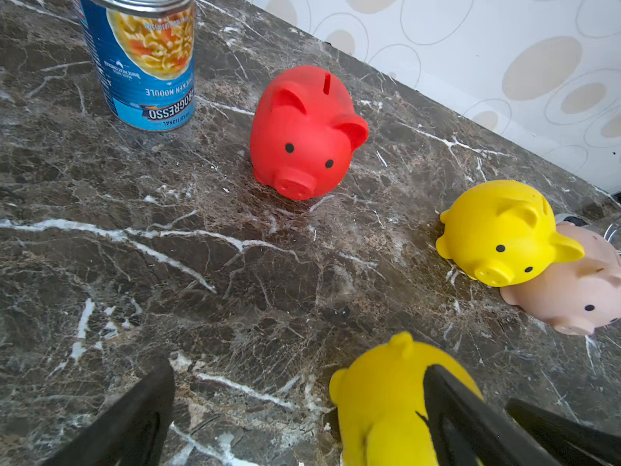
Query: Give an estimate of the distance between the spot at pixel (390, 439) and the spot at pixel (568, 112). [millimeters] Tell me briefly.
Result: Going straight from the spot at pixel (390, 439) to the spot at pixel (568, 112) covers 680 millimeters.
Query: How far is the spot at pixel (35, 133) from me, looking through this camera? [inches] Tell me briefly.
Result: Looking through the camera, the spot at pixel (35, 133) is about 8.5 inches away.
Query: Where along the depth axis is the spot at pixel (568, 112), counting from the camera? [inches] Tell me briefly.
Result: Seen from the camera, the spot at pixel (568, 112) lies at a depth of 21.1 inches.
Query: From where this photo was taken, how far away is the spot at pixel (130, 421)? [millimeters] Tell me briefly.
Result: Along the camera's viewing axis, the spot at pixel (130, 421) is 67 millimeters out.
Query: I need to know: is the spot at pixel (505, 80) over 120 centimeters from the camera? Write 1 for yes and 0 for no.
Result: 0
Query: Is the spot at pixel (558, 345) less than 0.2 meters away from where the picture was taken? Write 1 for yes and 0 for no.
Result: 0
